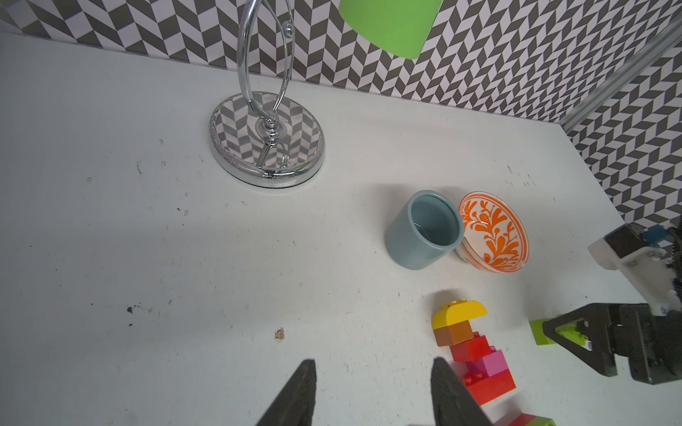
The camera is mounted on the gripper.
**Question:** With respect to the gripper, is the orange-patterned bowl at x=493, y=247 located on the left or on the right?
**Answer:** right

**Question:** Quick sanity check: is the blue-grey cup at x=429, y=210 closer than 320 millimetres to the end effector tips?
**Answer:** yes

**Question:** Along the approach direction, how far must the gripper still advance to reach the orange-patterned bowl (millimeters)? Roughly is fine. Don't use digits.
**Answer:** two hundred fifty-two millimetres

